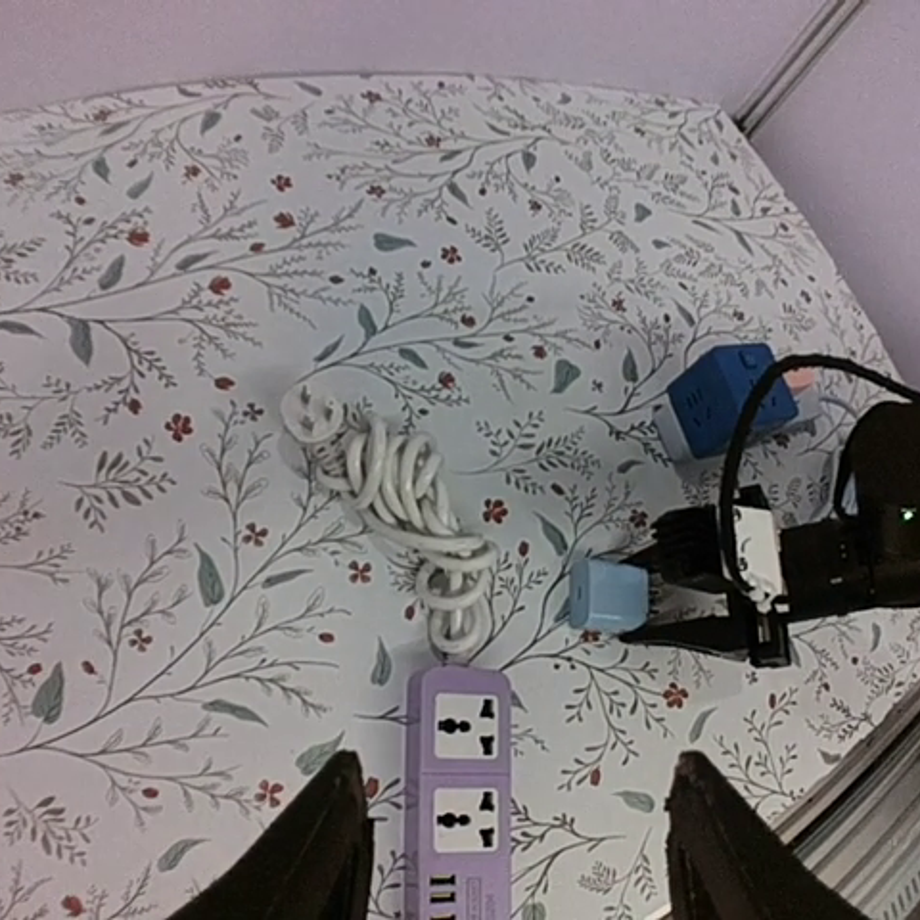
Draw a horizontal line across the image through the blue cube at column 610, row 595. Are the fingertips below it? yes
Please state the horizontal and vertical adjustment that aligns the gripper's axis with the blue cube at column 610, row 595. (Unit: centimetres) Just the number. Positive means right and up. (5.4, -15.0)
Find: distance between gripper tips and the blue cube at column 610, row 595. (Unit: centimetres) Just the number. 29.4
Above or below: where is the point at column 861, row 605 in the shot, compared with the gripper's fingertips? above
